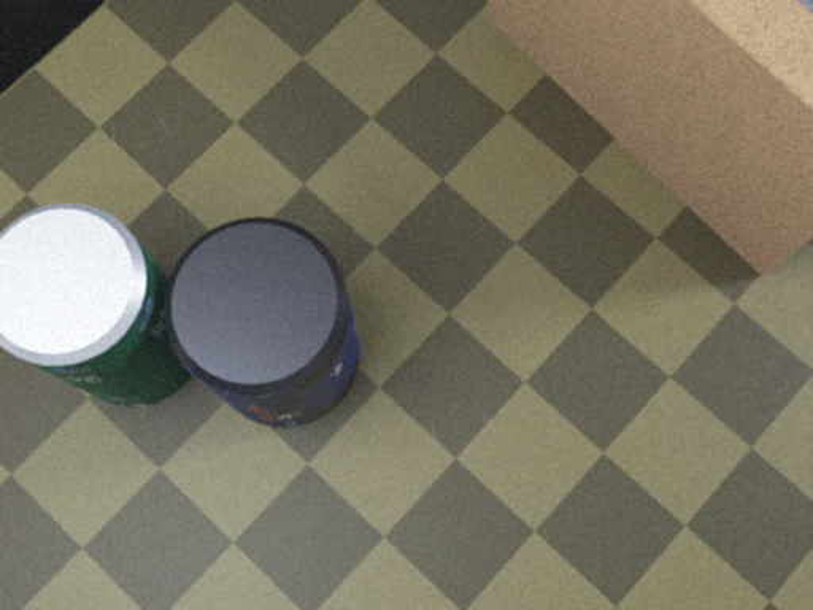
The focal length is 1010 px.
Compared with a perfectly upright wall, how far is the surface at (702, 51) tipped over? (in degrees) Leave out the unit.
0
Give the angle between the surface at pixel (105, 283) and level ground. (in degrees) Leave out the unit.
0
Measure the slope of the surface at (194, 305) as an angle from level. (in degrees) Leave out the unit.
0
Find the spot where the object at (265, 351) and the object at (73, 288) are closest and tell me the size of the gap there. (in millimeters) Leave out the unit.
5
